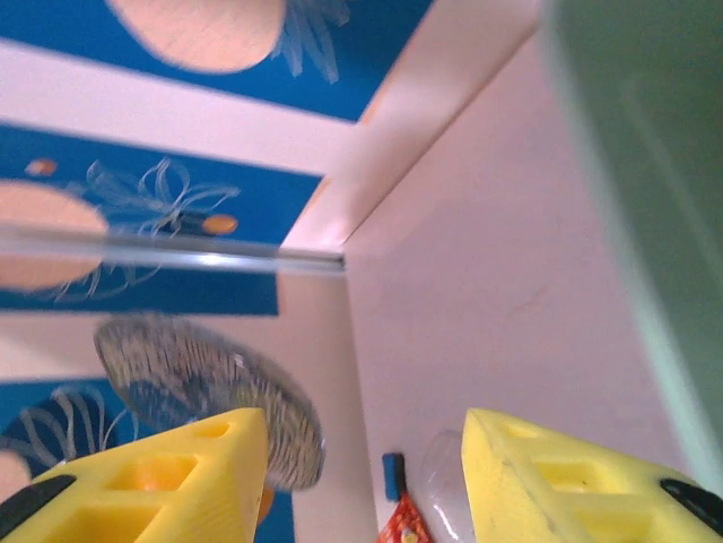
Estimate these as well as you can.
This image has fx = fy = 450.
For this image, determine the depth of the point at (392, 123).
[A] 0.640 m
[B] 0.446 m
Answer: [A] 0.640 m
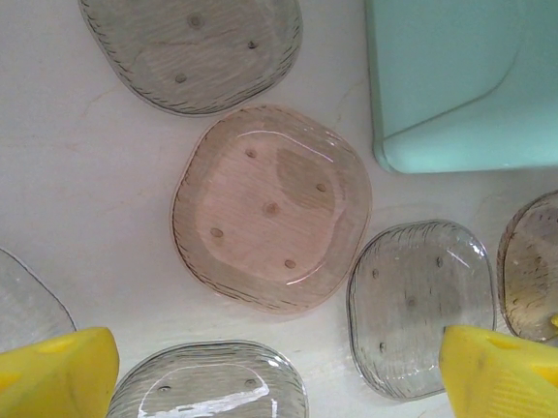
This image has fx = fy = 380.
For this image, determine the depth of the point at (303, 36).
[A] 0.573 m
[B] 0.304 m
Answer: [B] 0.304 m
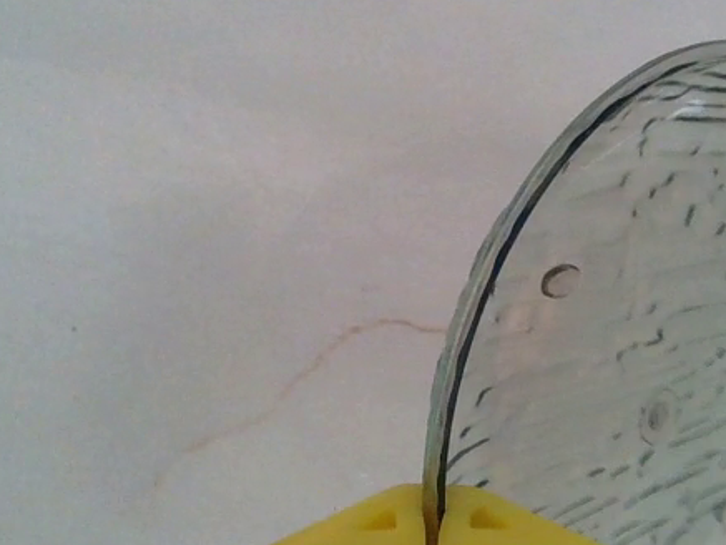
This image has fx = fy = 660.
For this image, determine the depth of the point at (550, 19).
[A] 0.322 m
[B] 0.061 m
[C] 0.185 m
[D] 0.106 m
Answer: [C] 0.185 m
